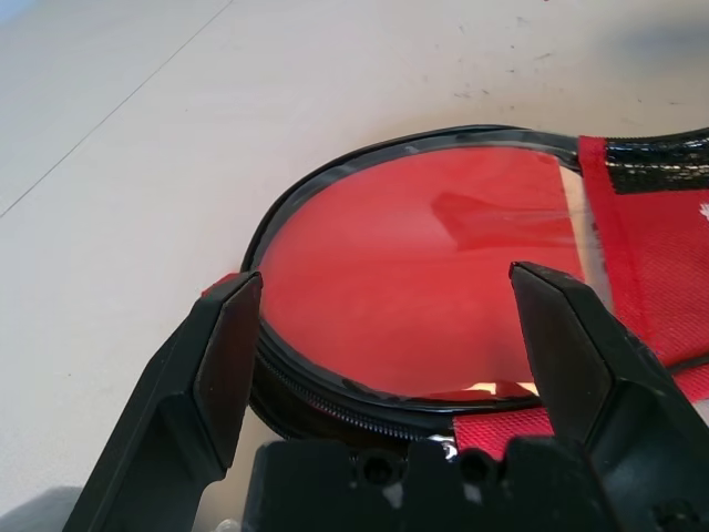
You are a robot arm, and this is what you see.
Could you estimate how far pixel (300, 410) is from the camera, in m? 0.157 m.
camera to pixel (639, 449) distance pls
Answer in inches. 2.8 in.
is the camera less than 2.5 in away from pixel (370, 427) Nope.
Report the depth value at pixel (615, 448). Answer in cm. 7.7 cm.
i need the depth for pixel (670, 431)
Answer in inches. 2.6 in.
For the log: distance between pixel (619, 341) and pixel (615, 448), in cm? 1.9 cm.
